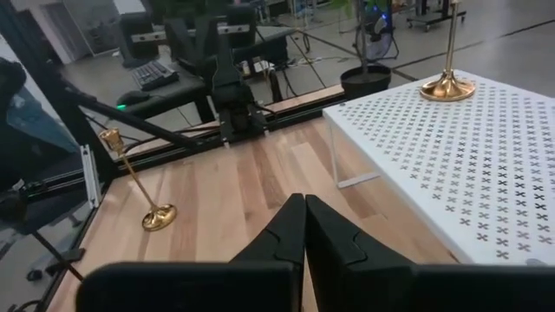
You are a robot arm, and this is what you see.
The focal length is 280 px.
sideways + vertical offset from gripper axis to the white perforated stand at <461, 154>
Right 17.4cm; down 4.0cm.
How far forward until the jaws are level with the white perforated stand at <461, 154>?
17.0cm.
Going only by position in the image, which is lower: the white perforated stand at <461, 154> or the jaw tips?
The jaw tips.
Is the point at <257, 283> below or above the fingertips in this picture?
Below.
